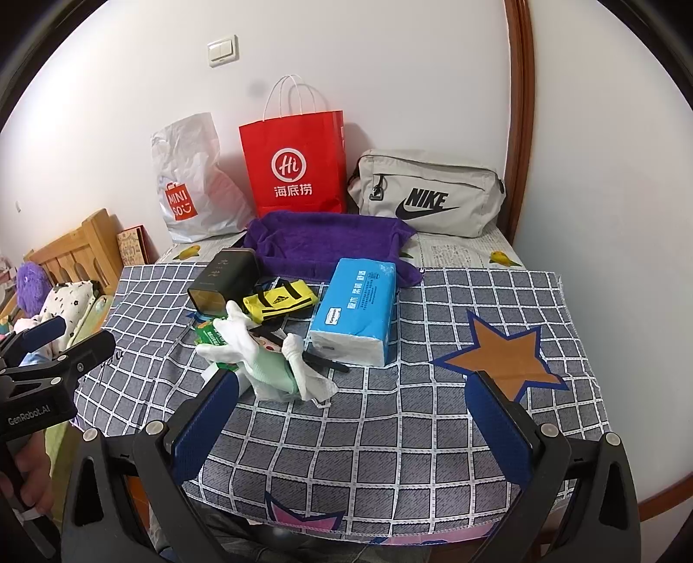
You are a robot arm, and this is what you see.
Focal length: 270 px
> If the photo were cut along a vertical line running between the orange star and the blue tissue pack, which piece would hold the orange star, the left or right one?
right
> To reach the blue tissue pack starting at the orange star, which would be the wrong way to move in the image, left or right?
right
